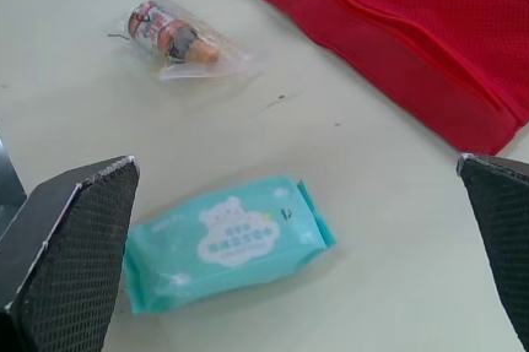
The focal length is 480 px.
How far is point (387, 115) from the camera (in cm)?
30.4
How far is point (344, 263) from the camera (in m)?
0.25
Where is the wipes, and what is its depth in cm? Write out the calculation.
Position in the image: (219, 239)
Edge pixels: (210, 193), (237, 289)
Apparent size = √((237 - 210)² + (289 - 193)²) = 100 px
True size ≈ 4.8 cm
Distance = focal length × true size / apparent size = 480 × 4.8 / 100 = 23.0 cm
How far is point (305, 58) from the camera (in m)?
0.33
